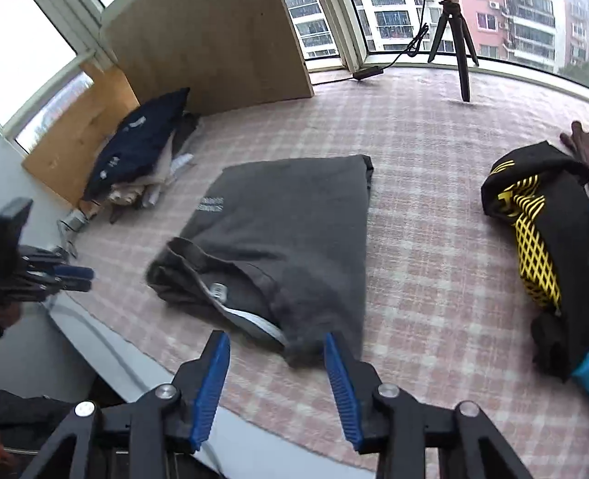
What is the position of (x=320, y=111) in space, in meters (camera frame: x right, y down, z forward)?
(0.052, -0.243, 0.496)

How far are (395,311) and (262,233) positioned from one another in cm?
16.6

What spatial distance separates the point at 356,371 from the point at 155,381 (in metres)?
0.291

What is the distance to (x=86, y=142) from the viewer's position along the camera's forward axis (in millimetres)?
632

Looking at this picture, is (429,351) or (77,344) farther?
(77,344)

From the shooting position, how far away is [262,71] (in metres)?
0.532

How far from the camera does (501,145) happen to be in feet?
1.022

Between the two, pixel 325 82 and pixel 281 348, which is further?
pixel 325 82

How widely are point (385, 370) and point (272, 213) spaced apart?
0.684 ft

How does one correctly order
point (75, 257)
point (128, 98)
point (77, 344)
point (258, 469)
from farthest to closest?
point (128, 98), point (75, 257), point (77, 344), point (258, 469)

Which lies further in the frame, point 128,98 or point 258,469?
point 128,98

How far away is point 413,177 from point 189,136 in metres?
0.492

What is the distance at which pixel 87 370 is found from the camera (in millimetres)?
683

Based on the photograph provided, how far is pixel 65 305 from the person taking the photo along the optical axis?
1.482 ft

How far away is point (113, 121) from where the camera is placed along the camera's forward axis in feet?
2.298

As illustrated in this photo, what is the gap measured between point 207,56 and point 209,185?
1.130 ft

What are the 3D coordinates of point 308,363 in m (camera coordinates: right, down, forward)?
(0.015, 0.116, 0.248)

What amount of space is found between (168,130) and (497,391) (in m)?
0.670

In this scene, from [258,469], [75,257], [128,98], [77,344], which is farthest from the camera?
[128,98]

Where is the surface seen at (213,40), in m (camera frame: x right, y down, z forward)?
(-0.168, -0.452, 0.498)

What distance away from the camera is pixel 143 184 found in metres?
0.494

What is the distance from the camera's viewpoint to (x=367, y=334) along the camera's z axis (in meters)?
0.246

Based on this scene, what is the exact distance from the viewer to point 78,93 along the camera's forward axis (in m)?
0.583
